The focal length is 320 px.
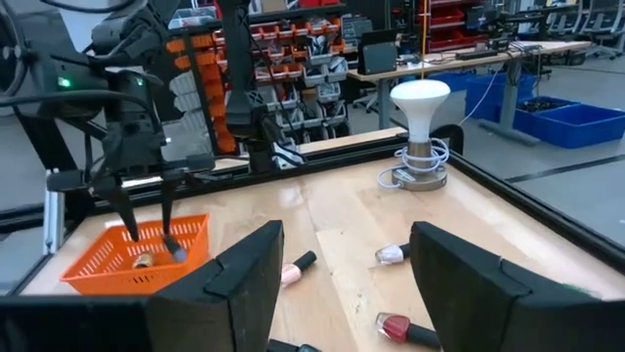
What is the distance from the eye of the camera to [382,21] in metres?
4.49

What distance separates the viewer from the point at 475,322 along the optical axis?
0.226ft

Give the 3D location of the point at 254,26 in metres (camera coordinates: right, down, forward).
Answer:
(-0.380, -0.948, 1.993)

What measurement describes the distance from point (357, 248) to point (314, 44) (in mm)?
1879

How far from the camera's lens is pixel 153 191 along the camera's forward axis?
0.64m

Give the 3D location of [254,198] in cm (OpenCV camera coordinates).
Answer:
(-11.4, 4.3, 59.9)

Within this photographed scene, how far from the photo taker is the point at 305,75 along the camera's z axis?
2.12 meters

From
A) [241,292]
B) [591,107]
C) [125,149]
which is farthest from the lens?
[591,107]

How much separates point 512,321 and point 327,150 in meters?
0.68

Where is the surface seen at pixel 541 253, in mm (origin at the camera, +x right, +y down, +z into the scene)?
(276, 94, 379)

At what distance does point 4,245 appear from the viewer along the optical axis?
54.8 centimetres

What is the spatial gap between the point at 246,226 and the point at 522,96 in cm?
324.6

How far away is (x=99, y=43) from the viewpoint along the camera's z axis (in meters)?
0.37

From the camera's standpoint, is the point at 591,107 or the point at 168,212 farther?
the point at 591,107

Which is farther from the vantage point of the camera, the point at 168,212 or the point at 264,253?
the point at 168,212

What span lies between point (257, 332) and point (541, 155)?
2.89 meters

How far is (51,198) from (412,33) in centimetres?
267.3

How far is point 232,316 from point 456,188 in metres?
0.55

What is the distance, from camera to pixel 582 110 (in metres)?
2.60

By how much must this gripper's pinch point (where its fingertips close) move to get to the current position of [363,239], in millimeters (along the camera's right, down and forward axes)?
(60, 70, 339)

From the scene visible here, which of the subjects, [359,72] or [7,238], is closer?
[7,238]

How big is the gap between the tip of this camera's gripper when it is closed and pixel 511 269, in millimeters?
52

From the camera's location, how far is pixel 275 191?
2.012 ft

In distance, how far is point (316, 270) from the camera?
1.321ft

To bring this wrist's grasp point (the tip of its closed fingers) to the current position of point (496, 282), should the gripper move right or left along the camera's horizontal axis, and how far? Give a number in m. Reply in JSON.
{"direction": "right", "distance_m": 0.026}

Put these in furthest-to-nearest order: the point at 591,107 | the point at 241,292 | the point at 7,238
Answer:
the point at 591,107 → the point at 7,238 → the point at 241,292

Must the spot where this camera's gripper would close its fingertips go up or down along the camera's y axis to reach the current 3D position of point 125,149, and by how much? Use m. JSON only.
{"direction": "up", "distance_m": 0.048}
